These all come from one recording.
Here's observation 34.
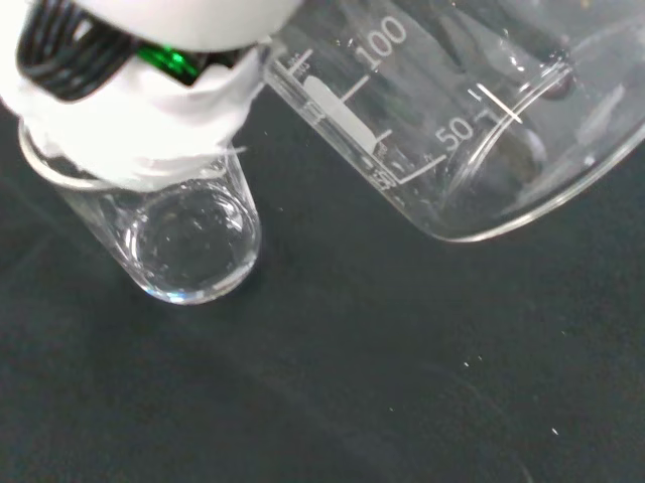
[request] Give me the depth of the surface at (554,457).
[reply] It's roughly 0.237 metres from the lens.
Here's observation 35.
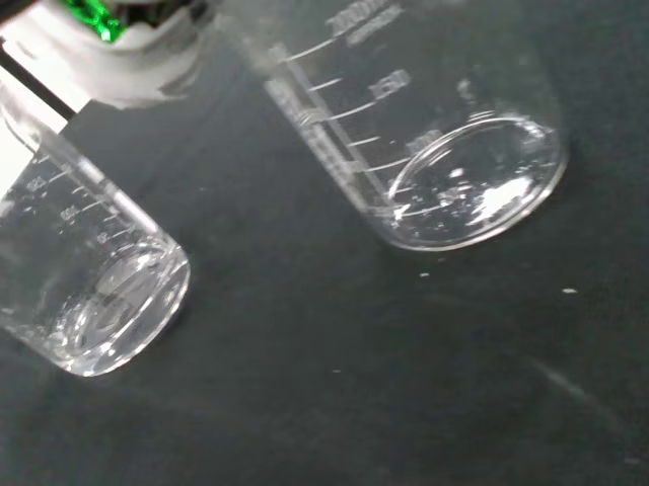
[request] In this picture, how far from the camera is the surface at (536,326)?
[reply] Estimated at 0.147 metres.
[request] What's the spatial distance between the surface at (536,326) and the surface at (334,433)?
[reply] About 0.056 metres apart.
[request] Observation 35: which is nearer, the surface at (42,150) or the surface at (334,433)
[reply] It's the surface at (334,433).
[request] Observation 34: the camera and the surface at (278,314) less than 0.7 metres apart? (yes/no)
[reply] Yes
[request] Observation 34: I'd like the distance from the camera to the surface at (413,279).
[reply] About 0.279 metres from the camera.
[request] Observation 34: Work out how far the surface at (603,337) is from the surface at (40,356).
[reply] 0.241 metres
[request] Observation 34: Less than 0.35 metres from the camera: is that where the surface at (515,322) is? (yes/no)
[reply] Yes
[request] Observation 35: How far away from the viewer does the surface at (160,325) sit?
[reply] The camera is 0.232 metres from the surface at (160,325).
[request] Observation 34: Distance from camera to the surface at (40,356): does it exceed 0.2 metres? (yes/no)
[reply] Yes
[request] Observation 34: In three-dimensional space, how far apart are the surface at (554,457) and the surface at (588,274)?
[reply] Best guess: 0.083 metres.
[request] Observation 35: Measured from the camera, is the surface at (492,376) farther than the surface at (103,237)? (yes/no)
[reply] No
